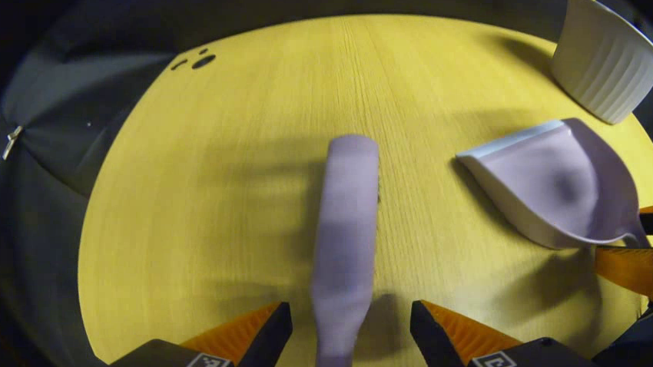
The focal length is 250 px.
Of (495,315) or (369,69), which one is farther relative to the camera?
(369,69)

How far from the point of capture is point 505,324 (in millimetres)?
140

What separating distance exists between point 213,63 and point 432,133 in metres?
0.444

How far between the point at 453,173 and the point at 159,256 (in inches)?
13.41

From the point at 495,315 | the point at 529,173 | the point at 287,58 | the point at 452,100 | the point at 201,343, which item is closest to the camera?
the point at 201,343

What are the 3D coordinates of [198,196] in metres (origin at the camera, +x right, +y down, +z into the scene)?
(-0.148, 0.014, 0.256)

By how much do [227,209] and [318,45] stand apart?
0.340 m

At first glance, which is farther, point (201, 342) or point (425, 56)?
point (425, 56)

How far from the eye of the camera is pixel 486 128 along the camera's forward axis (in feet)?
0.781

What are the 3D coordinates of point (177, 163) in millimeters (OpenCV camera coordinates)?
(-200, -33, 287)

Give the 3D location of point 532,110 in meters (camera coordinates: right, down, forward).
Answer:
(0.287, -0.126, 0.242)

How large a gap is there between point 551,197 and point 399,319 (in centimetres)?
21.4

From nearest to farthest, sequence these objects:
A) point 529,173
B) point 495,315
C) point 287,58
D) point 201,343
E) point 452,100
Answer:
point 201,343, point 495,315, point 529,173, point 452,100, point 287,58

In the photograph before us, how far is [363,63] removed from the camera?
0.321m

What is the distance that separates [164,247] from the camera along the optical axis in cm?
23.3

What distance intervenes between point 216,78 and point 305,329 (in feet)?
1.456

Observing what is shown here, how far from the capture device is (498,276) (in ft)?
0.540

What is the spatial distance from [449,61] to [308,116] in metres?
0.247

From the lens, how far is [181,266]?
0.219 meters

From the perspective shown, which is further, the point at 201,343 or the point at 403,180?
the point at 403,180

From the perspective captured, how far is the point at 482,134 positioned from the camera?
0.770 ft

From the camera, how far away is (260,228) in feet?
0.736

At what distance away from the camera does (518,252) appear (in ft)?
0.557
